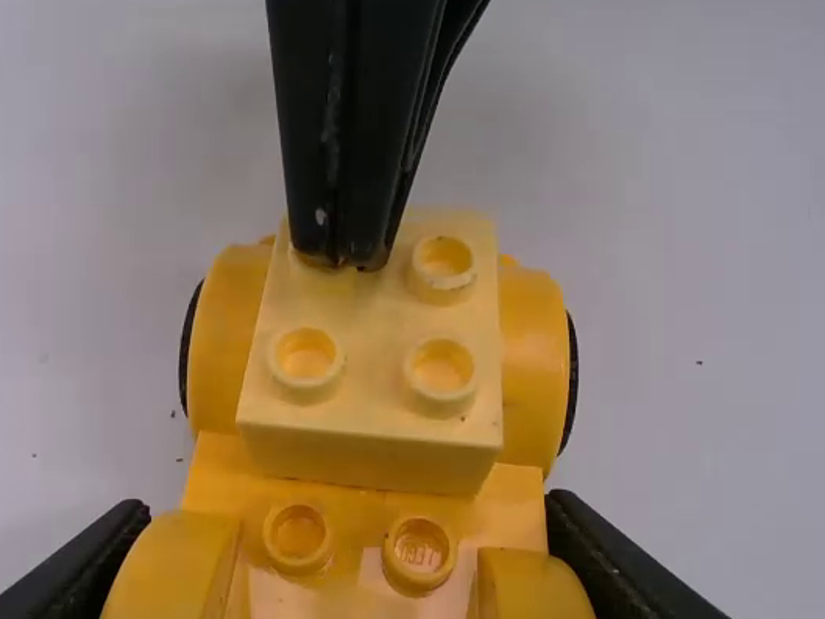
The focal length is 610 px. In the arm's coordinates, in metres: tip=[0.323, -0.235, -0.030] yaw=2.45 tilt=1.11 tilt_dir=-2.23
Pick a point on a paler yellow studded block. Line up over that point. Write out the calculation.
Paler yellow studded block: at (373, 406)
Where the gripper would land: (342, 530)
Error right in the image ≈ 0.006 m
Error up in the image ≈ 0.004 m
Image right, in the arm's axes = (cos(yaw), sin(yaw)) = (cos(2.45), sin(2.45)) = (-0.770, 0.638)
Image up, in the arm's axes = (-sin(yaw), cos(yaw)) = (-0.638, -0.770)
Move = error right * image right + error up * image up = 0.006 * (-0.770, 0.638) + 0.004 * (-0.638, -0.770) = (-0.007, 0.001) m
New position = tip + move = (0.323, -0.235) + (-0.007, 0.001) = (0.316, -0.234) m
Length of the move = sqrt((-0.007)^2 + 0.001^2) = 0.007 m
Already lined up (within 0.02 m)? 0.007 < 0.02, so yes
